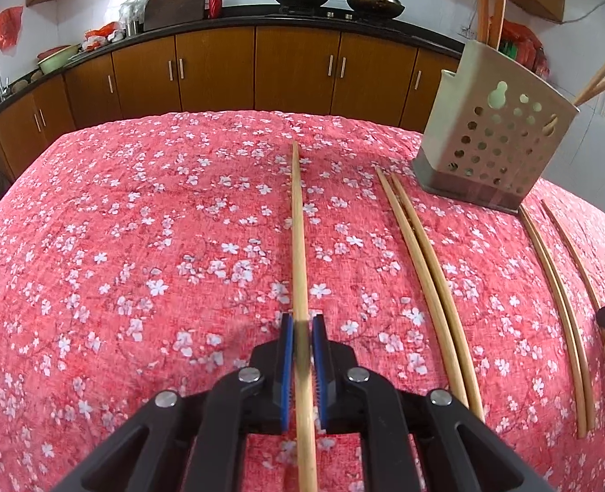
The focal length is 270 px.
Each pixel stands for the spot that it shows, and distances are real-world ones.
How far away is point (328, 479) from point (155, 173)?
24.2cm

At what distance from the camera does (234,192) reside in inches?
7.39

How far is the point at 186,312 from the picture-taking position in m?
0.123

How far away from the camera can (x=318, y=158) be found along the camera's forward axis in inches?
8.98

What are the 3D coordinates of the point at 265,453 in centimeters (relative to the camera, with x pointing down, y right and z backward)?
(8.3, -1.5, -8.4)

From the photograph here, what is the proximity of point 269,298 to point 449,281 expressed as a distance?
110 mm

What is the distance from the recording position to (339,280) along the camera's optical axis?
0.145 metres

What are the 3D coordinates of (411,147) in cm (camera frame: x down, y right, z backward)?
(-11.1, 12.0, -26.8)

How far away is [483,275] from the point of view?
0.156 metres

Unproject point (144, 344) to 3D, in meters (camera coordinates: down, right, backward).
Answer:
(0.047, -0.077, -0.108)

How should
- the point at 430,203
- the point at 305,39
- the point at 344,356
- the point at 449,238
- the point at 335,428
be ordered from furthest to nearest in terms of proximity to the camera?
the point at 305,39 > the point at 430,203 > the point at 449,238 > the point at 344,356 > the point at 335,428

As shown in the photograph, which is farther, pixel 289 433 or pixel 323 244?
pixel 323 244

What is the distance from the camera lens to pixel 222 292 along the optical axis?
133mm

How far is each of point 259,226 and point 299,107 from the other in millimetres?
1189

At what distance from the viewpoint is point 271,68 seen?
3.305ft

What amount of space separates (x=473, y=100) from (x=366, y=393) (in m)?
0.197

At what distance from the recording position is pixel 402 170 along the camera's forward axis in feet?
0.761

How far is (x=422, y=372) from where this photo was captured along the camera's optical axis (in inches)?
4.38

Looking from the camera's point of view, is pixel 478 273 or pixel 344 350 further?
pixel 478 273

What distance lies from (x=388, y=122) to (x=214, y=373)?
139.3 cm

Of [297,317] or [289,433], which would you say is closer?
[289,433]

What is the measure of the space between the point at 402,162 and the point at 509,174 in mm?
108

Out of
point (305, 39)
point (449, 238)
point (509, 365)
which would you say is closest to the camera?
point (509, 365)
